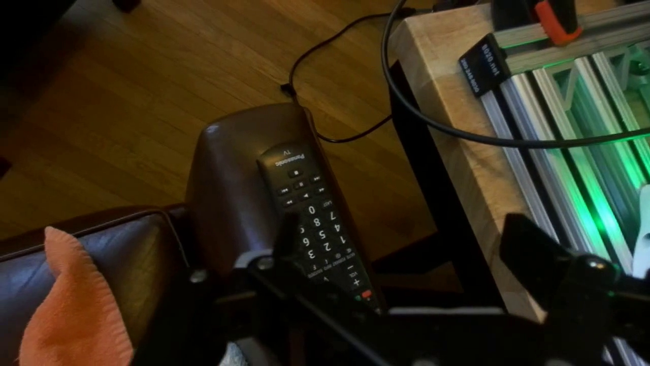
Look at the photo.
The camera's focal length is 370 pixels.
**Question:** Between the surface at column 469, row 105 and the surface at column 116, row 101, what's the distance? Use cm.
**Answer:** 88.4

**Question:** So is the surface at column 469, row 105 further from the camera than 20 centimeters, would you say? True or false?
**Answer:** True.

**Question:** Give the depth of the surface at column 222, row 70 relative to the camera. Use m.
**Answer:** 1.023

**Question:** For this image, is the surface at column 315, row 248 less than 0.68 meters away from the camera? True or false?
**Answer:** True.

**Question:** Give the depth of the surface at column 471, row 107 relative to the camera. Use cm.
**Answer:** 31.0

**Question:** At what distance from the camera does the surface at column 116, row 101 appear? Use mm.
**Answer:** 910

